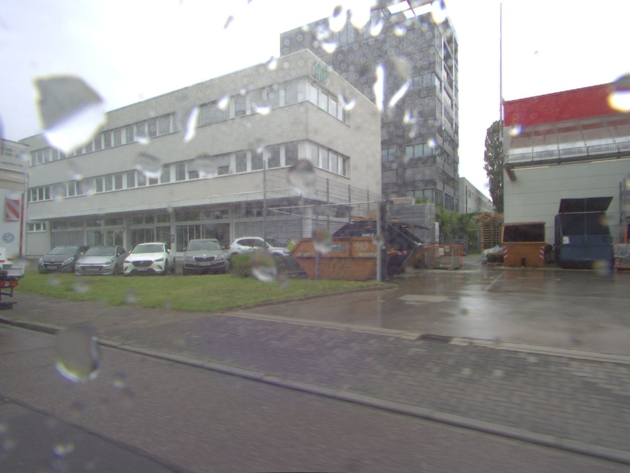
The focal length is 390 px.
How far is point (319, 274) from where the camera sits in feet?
42.5

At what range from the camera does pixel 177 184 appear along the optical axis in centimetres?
2870

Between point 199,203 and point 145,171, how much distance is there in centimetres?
1217

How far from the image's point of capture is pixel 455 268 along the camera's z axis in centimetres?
1779

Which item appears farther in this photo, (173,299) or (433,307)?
(173,299)

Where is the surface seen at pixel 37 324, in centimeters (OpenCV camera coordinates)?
(-561, 171, 751)

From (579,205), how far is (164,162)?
26.4 metres

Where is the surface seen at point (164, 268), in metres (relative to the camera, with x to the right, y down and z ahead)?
(-6.50, 1.31, 16.31)

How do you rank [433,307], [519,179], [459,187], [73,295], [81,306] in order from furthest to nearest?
[459,187] → [519,179] → [73,295] → [81,306] → [433,307]

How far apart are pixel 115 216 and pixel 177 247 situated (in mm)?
8338

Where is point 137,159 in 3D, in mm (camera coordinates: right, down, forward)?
(-14534, -6094, 31055)

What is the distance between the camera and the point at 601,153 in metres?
16.9

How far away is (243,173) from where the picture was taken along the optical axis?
84.9 feet

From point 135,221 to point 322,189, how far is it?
17.9 m

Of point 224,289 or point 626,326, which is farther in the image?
point 224,289

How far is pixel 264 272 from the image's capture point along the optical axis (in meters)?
13.7

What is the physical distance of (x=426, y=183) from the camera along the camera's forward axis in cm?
5952

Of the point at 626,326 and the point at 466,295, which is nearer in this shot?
the point at 626,326

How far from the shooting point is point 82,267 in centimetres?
1709

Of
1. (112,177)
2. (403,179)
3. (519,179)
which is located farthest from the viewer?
(403,179)

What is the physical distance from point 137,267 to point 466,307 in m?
13.0

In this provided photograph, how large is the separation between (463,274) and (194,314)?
11.7 m

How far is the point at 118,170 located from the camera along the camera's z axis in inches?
1273
